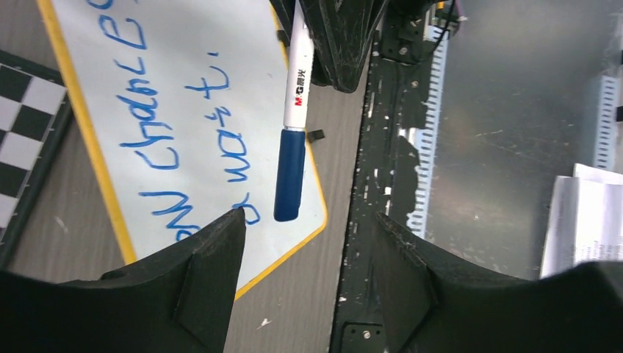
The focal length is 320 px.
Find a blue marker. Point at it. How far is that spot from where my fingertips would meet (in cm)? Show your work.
Where the fingertips would meet: at (305, 216), depth ~ 14.9 cm
Blue marker: at (301, 44), depth ~ 12.9 cm
Ahead = object depth - fingertip depth = 12.9 - 14.9 = -2.0 cm
Right of the fingertips ~ -0.1 cm
Down from the fingertips ~ -7.2 cm
Distance = sqrt(ahead**2 + right**2 + down**2) = sqrt((-2.0)**2 + (-0.1)**2 + (-7.2)**2) = 7.5 cm
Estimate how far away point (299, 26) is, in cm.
12.7
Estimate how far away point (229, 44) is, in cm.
33.7
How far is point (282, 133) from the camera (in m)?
0.139
